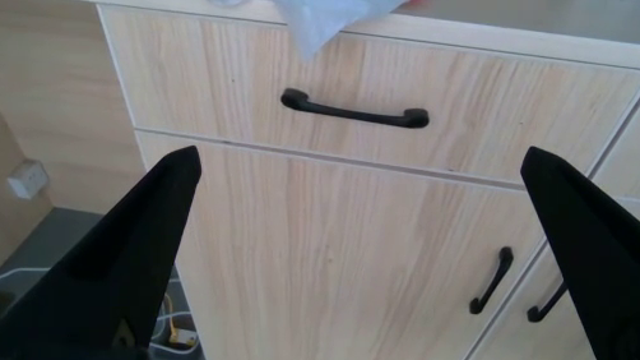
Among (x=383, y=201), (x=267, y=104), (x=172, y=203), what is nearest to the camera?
(x=172, y=203)

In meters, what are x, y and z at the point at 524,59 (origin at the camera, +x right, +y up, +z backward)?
(0.156, 0.091, -0.311)

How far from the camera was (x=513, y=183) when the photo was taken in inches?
15.44

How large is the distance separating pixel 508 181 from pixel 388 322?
0.300 metres

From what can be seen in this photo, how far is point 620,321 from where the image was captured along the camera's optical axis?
0.084 metres

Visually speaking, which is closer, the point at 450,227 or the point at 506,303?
the point at 450,227

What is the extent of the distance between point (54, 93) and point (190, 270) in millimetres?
713

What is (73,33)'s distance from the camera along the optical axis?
901 millimetres

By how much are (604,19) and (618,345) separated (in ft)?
1.085

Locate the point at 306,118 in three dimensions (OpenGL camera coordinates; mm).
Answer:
(-11, 56, -383)

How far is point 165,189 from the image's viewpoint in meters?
0.106

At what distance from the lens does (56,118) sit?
1083 mm

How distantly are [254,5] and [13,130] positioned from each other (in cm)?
112.9

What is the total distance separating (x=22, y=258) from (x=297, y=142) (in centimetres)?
123.2

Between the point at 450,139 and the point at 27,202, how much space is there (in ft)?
4.317

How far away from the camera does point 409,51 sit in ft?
1.063

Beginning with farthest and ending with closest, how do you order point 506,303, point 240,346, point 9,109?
1. point 9,109
2. point 240,346
3. point 506,303

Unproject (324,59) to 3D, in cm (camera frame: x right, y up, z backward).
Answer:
(0.4, 9.8, -34.1)

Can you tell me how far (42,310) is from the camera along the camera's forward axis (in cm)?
7.2

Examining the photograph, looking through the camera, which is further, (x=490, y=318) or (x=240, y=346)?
(x=240, y=346)

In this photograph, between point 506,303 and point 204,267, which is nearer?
point 506,303

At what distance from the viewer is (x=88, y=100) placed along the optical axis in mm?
1022

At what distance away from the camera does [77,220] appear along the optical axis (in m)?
1.326
